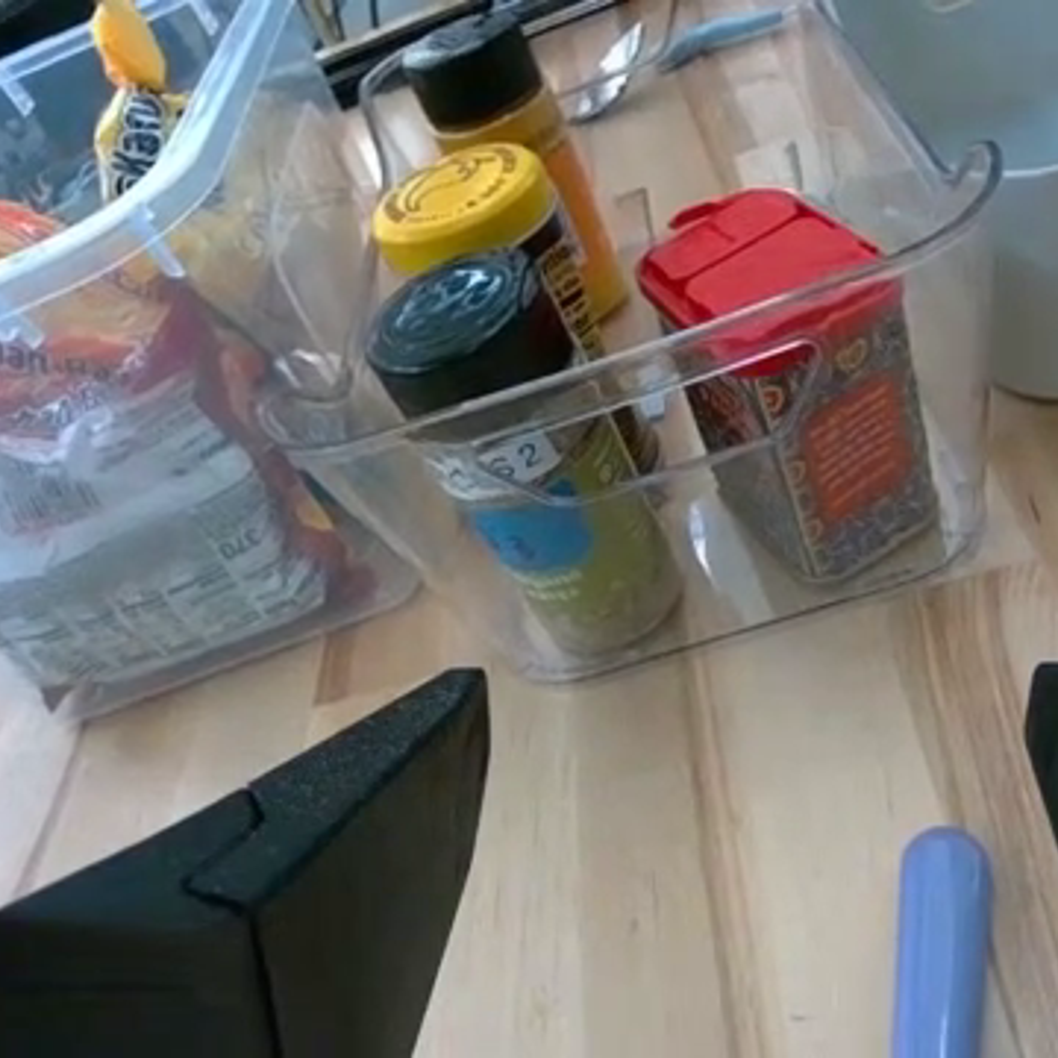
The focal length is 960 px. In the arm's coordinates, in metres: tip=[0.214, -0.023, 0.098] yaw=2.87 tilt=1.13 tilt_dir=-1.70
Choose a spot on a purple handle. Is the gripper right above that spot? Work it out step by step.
Purple handle: pixel (944, 912)
Spot straight below the gripper: (899, 1015)
Gap right in the picture ≈ 0.014 m
Gap up in the picture ≈ 0.018 m
Picture right, in the arm's axes = (cos(yaw), sin(yaw)) = (cos(2.87), sin(2.87)) = (-0.963, 0.268)
Picture up, in the arm's axes = (-sin(yaw), cos(yaw)) = (-0.268, -0.963)
Move = gap right × picture right + gap up × picture up = 0.014 × (-0.963, 0.268) + 0.018 × (-0.268, -0.963) = (-0.018, -0.014) m
Goal = tip + move = (0.214, -0.023) + (-0.018, -0.014) = (0.196, -0.037) m
Distance to move = √((-0.018)² + (-0.014)²) = 0.023 m
Lined up (within 0.02 m)? 0.023 ≥ 0.02, so no
